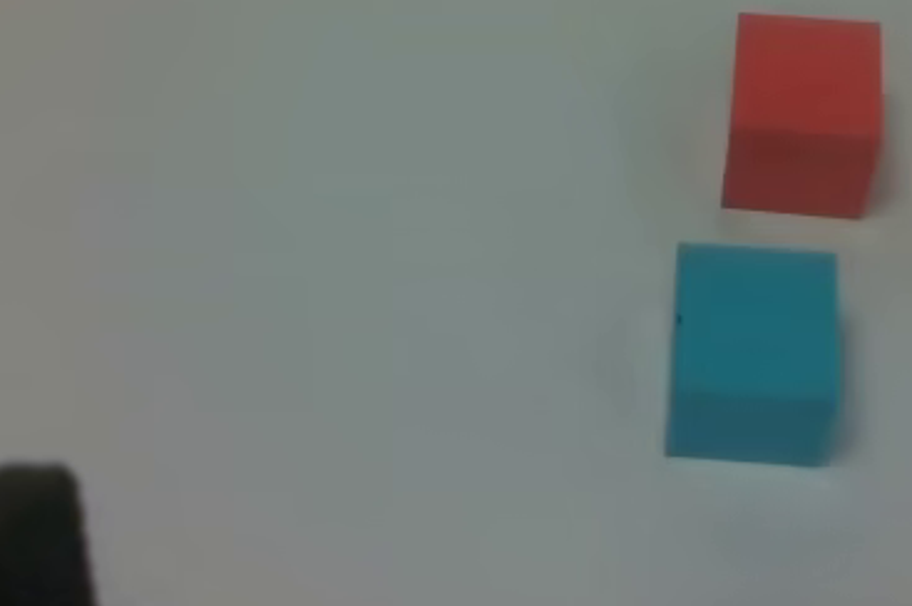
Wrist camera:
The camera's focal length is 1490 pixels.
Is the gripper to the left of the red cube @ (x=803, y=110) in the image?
yes

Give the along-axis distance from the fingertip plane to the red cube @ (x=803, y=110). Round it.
approx. 26cm

